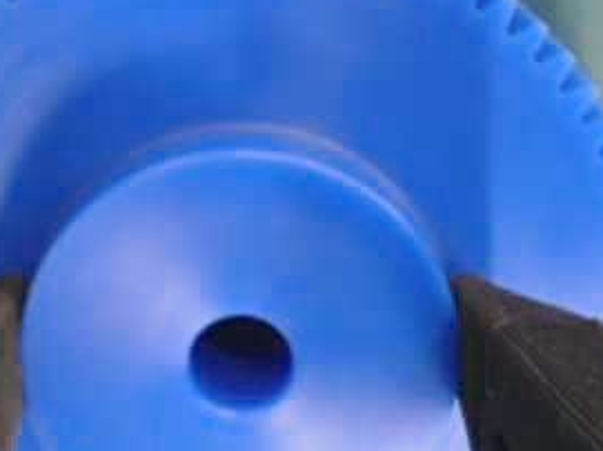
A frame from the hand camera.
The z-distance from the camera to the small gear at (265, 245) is 15.5 centimetres.
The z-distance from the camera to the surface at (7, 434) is 15.9 centimetres.
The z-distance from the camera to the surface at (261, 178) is 15.3 centimetres.
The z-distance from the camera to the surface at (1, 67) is 16.1 centimetres.
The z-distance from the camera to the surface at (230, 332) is 17.1 centimetres.
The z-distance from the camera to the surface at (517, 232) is 17.0 centimetres.
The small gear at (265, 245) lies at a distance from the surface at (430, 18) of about 3.3 centimetres.
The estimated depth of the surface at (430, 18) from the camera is 16.2 centimetres.
